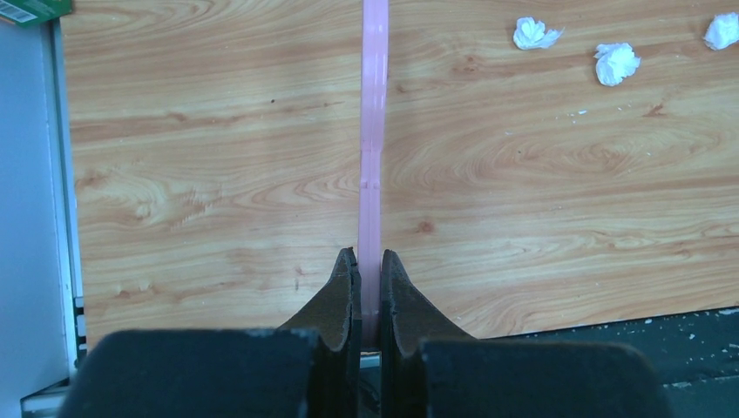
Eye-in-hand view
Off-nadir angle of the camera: 4°
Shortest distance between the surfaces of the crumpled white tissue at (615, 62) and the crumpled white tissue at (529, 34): 1.8 in
